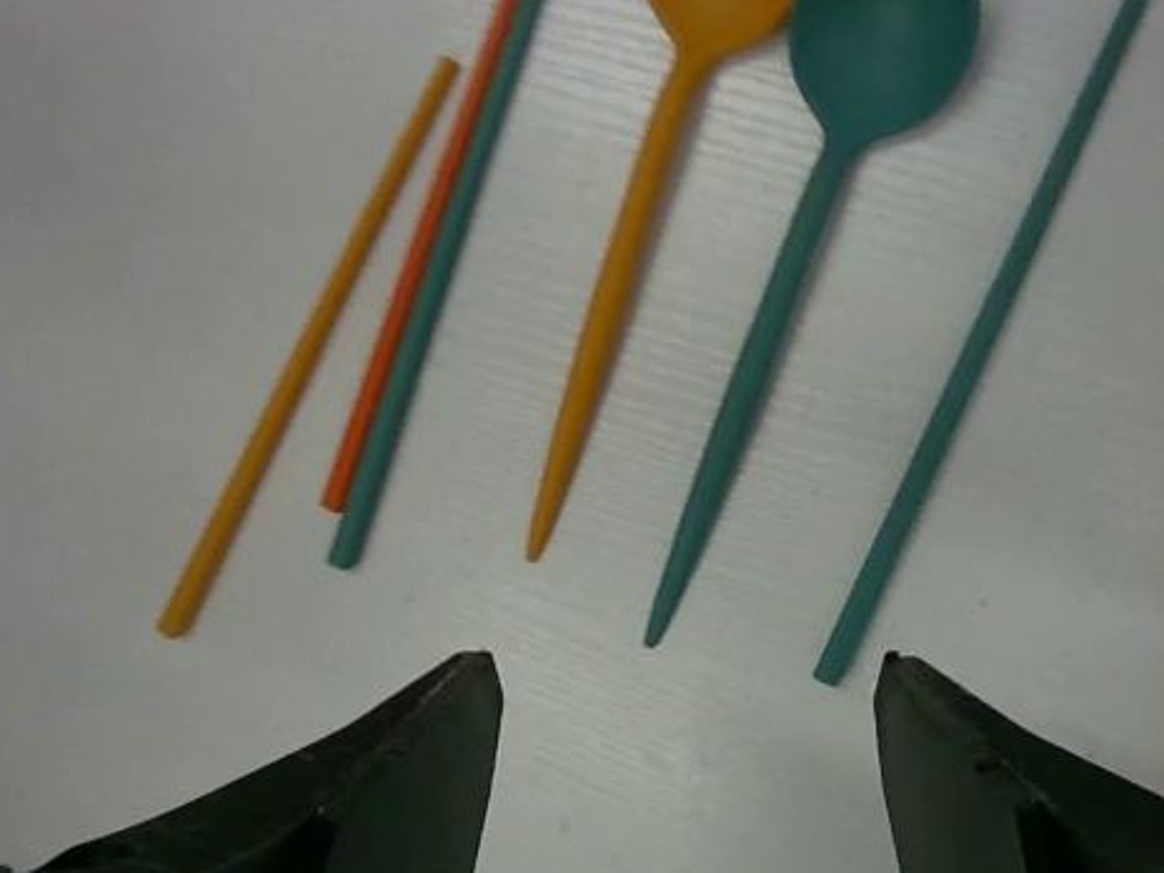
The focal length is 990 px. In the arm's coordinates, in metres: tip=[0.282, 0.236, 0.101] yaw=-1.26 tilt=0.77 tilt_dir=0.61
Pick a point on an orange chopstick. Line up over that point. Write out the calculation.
Orange chopstick: at (366, 406)
Where the gripper would land: (802, 573)
Offset right in the image ≈ -0.119 m
Offset up in the image ≈ 0.042 m
Image right, in the arm's axes = (cos(yaw), sin(yaw)) = (cos(-1.26), sin(-1.26)) = (0.306, -0.952)
Image up, in the arm's axes = (-sin(yaw), cos(yaw)) = (0.952, 0.306)
Move = offset right · image right + offset up · image up = -0.119 · (0.306, -0.952) + 0.042 · (0.952, 0.306) = (0.004, 0.126) m
New position = tip + move = (0.282, 0.236) + (0.004, 0.126) = (0.286, 0.362) m
Length of the move = √(0.004² + 0.126²) = 0.126 m
Lined up to begin with (within 0.02 m)? 0.126 ≥ 0.02, so no
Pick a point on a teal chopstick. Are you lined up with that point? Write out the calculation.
Teal chopstick: at (937, 436)
Where the gripper would land: (802, 573)
Offset right in the image ≈ 0.032 m
Offset up in the image ≈ 0.034 m
Image right, in the arm's axes = (cos(yaw), sin(yaw)) = (cos(-1.26), sin(-1.26)) = (0.306, -0.952)
Image up, in the arm's axes = (-sin(yaw), cos(yaw)) = (0.952, 0.306)
Move = offset right · image right + offset up · image up = 0.032 · (0.306, -0.952) + 0.034 · (0.952, 0.306) = (0.042, -0.020) m
New position = tip + move = (0.282, 0.236) + (0.042, -0.020) = (0.324, 0.216) m
Length of the move = √(0.042² + (-0.020)²) = 0.047 m
Lined up (within 0.02 m)? 0.047 ≥ 0.02, so no
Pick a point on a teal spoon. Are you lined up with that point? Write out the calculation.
Teal spoon: at (887, 11)
Where the gripper would land: (802, 573)
Offset right in the image ≈ 0.021 m
Offset up in the image ≈ 0.124 m
Image right, in the arm's axes = (cos(yaw), sin(yaw)) = (cos(-1.26), sin(-1.26)) = (0.306, -0.952)
Image up, in the arm's axes = (-sin(yaw), cos(yaw)) = (0.952, 0.306)
Move = offset right · image right + offset up · image up = 0.021 · (0.306, -0.952) + 0.124 · (0.952, 0.306) = (0.124, 0.018) m
New position = tip + move = (0.282, 0.236) + (0.124, 0.018) = (0.406, 0.254) m
Length of the move = √(0.124² + 0.018²) = 0.125 m
Lined up (within 0.02 m)? 0.125 ≥ 0.02, so no
